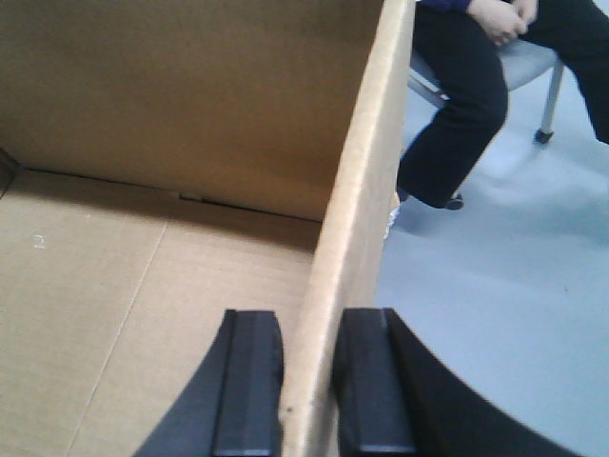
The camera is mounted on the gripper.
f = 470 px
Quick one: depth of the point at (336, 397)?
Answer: I'd estimate 9.7 centimeters.
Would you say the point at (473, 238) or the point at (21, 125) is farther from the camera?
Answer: Probably the point at (473, 238).
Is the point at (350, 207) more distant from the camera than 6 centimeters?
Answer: yes
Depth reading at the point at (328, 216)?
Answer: It's about 11.3 centimeters away.
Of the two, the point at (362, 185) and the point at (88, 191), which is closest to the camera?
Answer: The point at (362, 185) is closer to the camera.
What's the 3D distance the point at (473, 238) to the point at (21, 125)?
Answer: Somewhere around 111.4 centimeters.
